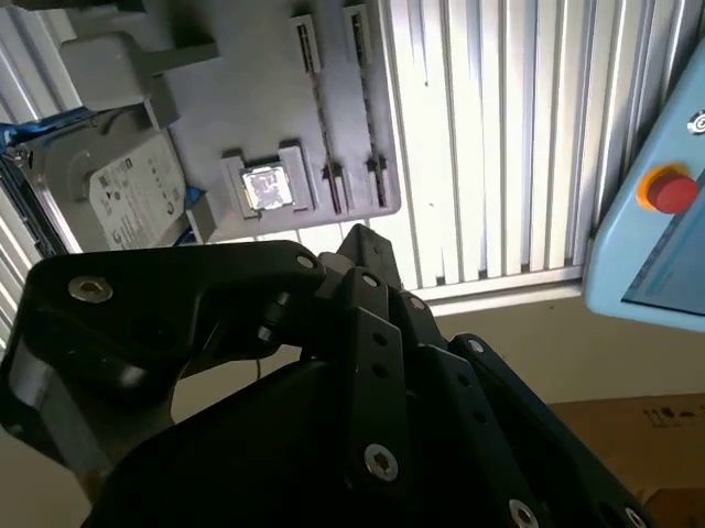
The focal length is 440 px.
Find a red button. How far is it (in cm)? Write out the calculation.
Location: (672, 193)
Opposite edges: (656, 178), (689, 206)
Size in pixels = √((689 − 656)² + (206 − 178)²) = 43 px
Actual size ≈ 3.1 cm
Distance = focal length × actual size ÷ size in pixels = 440 × 3.1 ÷ 43 = 31.7 cm
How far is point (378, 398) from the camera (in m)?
0.075
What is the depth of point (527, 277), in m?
0.412
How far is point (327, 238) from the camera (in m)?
0.394
